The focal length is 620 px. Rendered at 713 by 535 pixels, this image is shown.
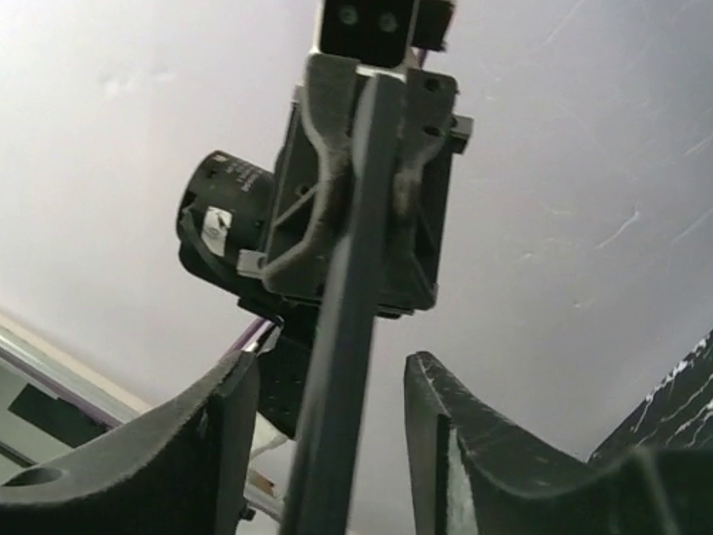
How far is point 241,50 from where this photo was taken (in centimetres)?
68.8

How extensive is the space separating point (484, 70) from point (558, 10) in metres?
0.090

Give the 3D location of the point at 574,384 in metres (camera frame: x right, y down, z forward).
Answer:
(0.263, 0.142, 0.737)

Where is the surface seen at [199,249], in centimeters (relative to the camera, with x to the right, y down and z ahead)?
(-8.6, -0.9, 33.8)

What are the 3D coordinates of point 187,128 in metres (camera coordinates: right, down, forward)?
(-0.198, -0.161, 0.726)

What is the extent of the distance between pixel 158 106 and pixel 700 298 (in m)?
0.653

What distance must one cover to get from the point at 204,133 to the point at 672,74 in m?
0.506

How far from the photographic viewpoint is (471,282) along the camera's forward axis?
0.722 m

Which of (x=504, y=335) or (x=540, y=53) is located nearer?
(x=540, y=53)

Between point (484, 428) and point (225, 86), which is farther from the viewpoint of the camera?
point (225, 86)

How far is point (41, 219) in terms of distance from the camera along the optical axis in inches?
31.29

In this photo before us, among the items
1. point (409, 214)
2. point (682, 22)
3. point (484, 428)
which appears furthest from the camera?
point (682, 22)

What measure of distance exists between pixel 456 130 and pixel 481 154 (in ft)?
1.389

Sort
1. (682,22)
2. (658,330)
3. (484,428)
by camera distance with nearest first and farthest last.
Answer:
(484,428) → (682,22) → (658,330)

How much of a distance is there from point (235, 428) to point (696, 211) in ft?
2.192

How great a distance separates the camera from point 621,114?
64.0 centimetres

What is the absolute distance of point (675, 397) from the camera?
25.78 inches

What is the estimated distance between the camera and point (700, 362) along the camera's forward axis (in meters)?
0.651

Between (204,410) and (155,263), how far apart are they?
2.381 feet

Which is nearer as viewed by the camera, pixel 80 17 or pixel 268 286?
pixel 268 286

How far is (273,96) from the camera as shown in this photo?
69.7cm

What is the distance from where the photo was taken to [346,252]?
15.1cm

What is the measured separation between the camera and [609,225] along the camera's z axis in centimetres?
67.5
